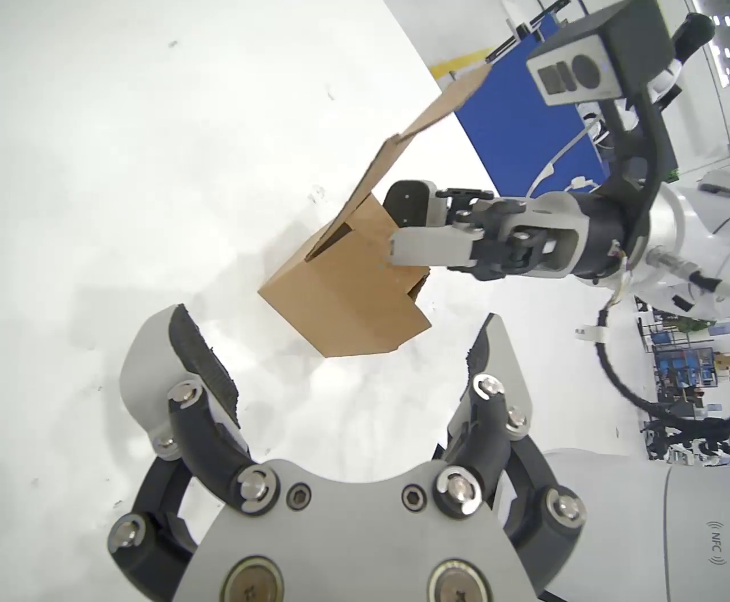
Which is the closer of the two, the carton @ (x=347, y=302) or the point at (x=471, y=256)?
That's the point at (x=471, y=256).
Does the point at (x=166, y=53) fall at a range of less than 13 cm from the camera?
no
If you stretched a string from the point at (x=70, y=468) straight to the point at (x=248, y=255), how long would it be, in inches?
It comes to 6 in.
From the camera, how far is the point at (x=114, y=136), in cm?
The camera is 17 cm from the point at (x=114, y=136).
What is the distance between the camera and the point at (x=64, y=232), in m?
The camera is 0.15 m from the point at (x=64, y=232).
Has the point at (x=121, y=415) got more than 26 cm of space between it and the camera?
no
